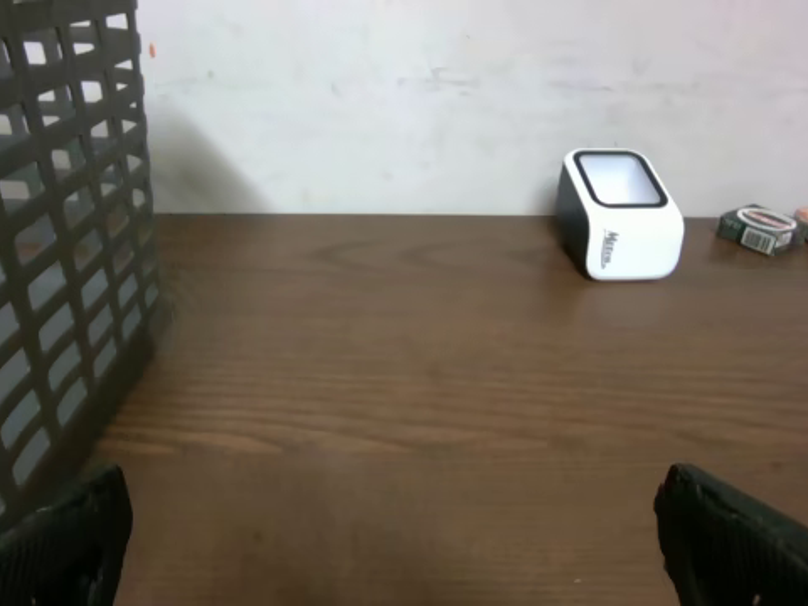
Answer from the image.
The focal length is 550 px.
**Question:** Tell me whether the jaws would still fall short of the grey plastic basket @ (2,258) once pushed 9 inches along their axis. True or false?
**Answer:** false

**Question:** Where does the grey plastic basket sit, left or right, with respect to the gripper?
**Answer:** left

